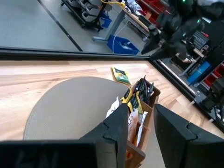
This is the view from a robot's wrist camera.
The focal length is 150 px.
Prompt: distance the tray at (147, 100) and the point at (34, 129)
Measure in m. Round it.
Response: approx. 0.26m

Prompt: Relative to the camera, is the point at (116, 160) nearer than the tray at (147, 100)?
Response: yes

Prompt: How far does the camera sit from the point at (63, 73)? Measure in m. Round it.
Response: approx. 0.38m

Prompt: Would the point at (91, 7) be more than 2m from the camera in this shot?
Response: yes

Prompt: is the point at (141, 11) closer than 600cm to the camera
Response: yes

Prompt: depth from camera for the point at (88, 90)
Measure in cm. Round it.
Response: approx. 37cm

